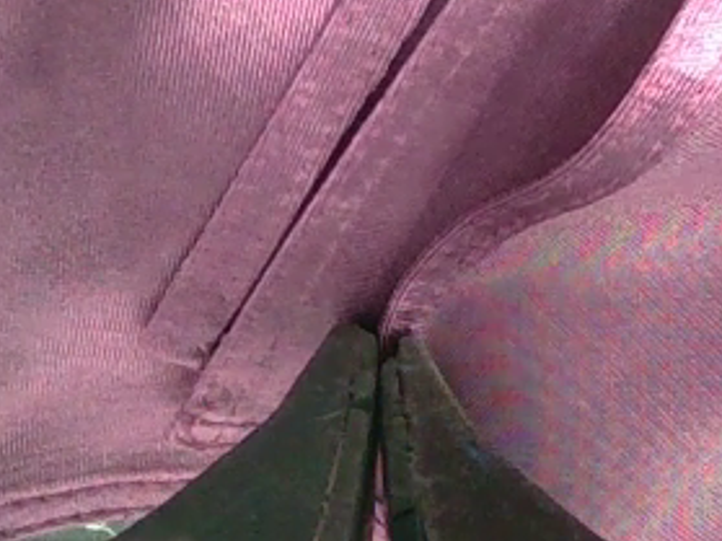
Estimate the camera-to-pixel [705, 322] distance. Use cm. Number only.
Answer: 14.2
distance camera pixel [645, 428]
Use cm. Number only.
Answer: 14.8
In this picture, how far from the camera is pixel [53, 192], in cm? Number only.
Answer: 13.2
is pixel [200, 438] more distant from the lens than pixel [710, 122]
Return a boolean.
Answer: true
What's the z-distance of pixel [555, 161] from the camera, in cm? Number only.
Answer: 13.6
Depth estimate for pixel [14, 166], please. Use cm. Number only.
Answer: 12.9
